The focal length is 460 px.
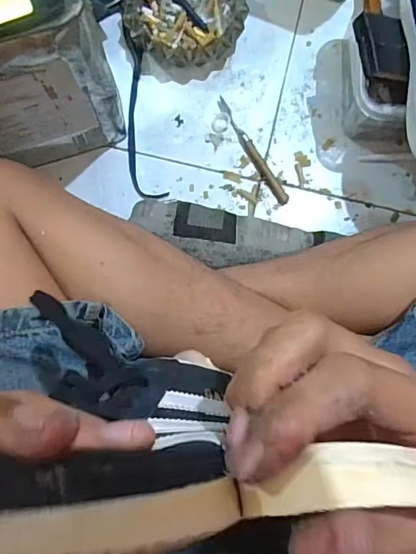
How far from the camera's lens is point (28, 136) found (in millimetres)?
482

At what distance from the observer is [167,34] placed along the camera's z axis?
1.790ft

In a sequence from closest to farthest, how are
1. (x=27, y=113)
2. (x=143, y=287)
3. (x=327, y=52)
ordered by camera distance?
(x=143, y=287) < (x=27, y=113) < (x=327, y=52)

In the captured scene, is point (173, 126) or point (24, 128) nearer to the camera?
point (24, 128)

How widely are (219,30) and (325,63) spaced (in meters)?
0.141

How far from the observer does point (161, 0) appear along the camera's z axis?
55.2 centimetres

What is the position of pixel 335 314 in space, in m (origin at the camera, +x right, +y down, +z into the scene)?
(0.119, 0.035, 0.442)

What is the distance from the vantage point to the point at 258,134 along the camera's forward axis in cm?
56.2

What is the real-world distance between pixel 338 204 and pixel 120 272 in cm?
29.8

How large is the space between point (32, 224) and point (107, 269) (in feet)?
0.231

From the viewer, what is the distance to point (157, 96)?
56.4 cm

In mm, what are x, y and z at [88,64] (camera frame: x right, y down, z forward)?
(-105, -186, 390)

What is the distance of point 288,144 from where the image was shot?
563 mm

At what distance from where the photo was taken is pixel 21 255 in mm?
372

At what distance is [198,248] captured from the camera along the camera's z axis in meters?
0.500

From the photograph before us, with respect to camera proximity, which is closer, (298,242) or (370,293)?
(370,293)

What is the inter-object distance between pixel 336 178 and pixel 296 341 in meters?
0.446

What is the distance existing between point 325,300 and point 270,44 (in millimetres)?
346

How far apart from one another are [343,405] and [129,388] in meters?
0.100

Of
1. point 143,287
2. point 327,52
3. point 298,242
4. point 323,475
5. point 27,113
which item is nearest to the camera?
point 323,475

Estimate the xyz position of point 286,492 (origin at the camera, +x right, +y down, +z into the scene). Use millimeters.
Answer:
(23, 62, 140)

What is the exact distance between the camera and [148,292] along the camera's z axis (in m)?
0.401

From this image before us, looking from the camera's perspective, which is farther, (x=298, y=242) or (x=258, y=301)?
(x=298, y=242)
